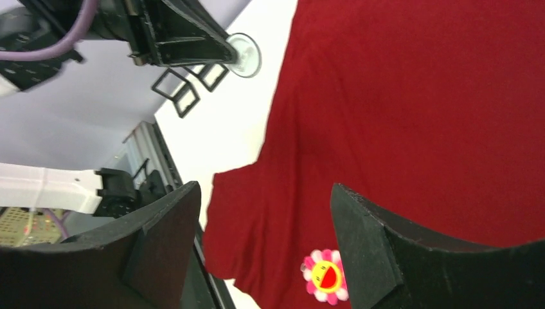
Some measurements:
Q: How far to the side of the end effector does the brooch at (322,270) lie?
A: 7.2 cm right
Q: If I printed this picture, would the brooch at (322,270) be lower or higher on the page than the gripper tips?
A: lower
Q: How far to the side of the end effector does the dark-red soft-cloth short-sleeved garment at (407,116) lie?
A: 19.6 cm right
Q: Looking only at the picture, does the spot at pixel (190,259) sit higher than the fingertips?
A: no
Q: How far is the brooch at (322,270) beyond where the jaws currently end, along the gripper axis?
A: 3.6 cm
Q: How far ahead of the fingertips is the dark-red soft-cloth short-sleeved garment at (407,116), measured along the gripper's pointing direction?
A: 20.9 cm
